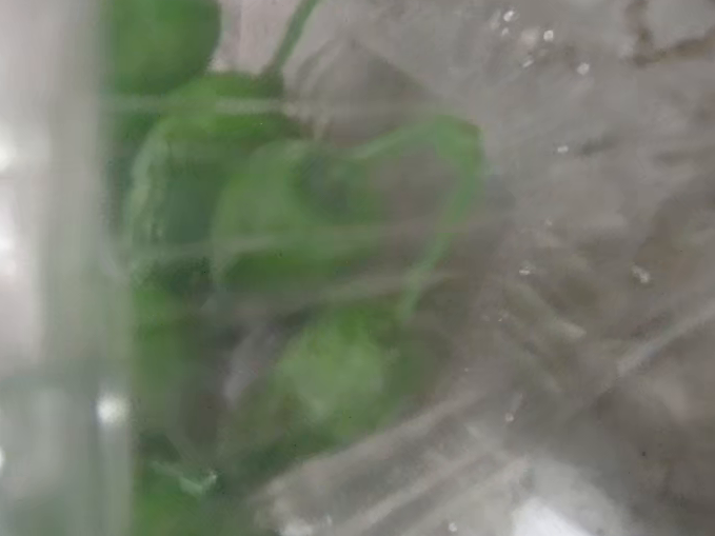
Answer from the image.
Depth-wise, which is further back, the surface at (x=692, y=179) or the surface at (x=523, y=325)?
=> The surface at (x=523, y=325).
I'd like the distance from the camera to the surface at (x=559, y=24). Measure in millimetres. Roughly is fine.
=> 91 mm.
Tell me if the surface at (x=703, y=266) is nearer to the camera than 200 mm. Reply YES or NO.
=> YES.
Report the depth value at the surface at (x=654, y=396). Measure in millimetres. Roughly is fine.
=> 93 mm.
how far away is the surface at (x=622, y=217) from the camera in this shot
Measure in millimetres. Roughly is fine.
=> 91 mm.
